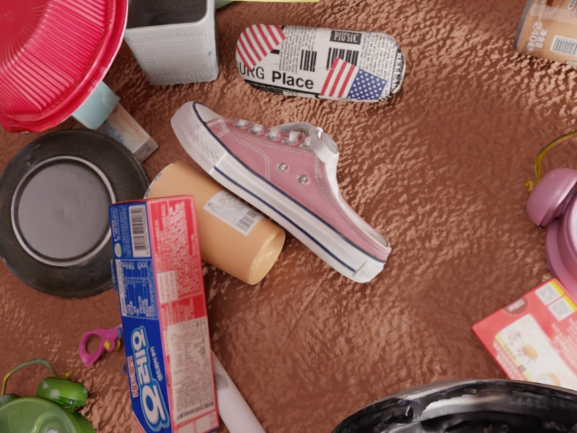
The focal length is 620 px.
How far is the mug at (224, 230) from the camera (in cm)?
58.0
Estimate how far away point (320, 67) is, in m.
0.55
